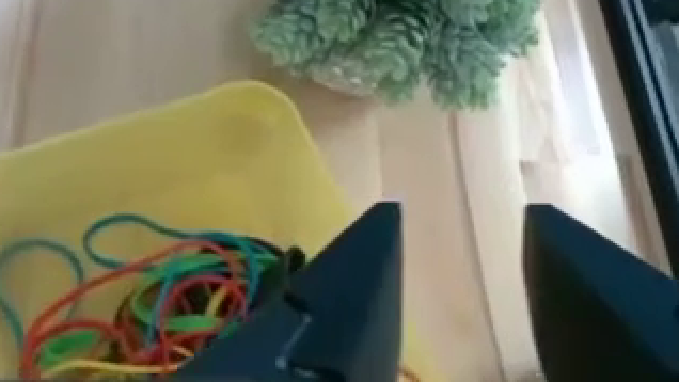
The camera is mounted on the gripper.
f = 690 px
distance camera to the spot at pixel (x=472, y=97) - 31 cm.
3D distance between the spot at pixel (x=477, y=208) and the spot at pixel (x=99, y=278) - 19 cm.
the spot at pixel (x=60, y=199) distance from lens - 27 cm.
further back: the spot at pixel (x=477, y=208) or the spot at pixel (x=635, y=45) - The spot at pixel (x=635, y=45).
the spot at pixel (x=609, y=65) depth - 45 cm.
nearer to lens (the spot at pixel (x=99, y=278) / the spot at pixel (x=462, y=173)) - The spot at pixel (x=99, y=278).
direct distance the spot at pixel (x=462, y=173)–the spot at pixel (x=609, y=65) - 16 cm.
